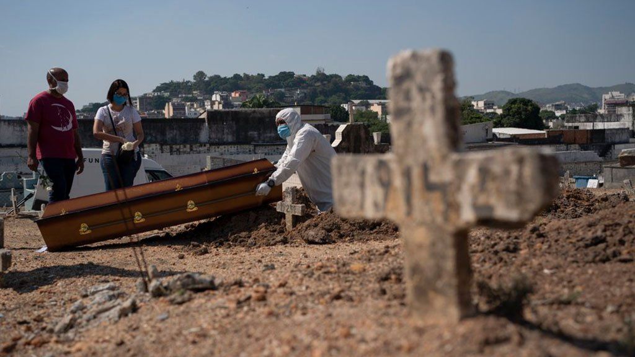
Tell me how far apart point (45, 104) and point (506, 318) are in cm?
652

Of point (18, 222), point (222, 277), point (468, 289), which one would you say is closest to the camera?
point (468, 289)

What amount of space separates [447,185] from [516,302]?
0.78 meters

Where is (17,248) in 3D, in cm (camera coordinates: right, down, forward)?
(-378, 89, 901)

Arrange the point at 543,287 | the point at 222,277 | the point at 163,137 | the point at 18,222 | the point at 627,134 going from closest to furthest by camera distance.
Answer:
the point at 543,287
the point at 222,277
the point at 18,222
the point at 163,137
the point at 627,134

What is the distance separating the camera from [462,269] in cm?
331

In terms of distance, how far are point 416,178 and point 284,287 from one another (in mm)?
1925

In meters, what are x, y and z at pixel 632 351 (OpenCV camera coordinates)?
(1.30, 0.71, 2.95)

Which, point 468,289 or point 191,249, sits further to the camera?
point 191,249

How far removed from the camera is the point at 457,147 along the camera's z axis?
3283mm

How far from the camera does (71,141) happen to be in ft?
27.7

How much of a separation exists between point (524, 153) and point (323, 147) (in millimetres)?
6434

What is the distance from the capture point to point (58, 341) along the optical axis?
480 cm

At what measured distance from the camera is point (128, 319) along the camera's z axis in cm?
477

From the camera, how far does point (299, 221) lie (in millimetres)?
8727

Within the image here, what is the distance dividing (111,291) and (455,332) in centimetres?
343

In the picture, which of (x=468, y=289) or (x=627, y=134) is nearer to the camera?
(x=468, y=289)

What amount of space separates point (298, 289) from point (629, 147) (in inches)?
1558

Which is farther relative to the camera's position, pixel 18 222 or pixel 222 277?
pixel 18 222

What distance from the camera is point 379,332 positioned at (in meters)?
3.40

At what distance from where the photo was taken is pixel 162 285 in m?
5.12

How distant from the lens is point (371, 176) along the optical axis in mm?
3508

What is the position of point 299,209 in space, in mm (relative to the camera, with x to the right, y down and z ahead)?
(-214, 378, 8641)
